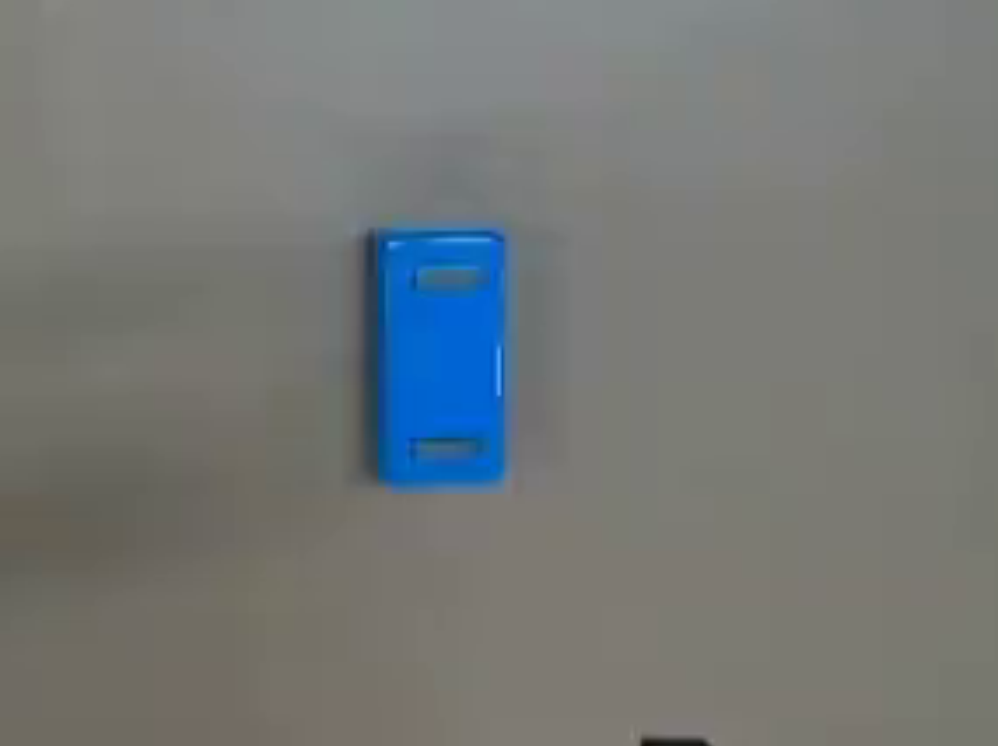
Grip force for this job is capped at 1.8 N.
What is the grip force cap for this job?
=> 1.8 N
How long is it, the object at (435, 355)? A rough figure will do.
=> 11 centimetres
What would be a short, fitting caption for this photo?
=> Blue slotted rectangle on grey
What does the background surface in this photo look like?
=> It is a plain, blurry grey-brown surface.
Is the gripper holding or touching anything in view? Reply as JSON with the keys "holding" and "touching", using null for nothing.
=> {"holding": null, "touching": null}
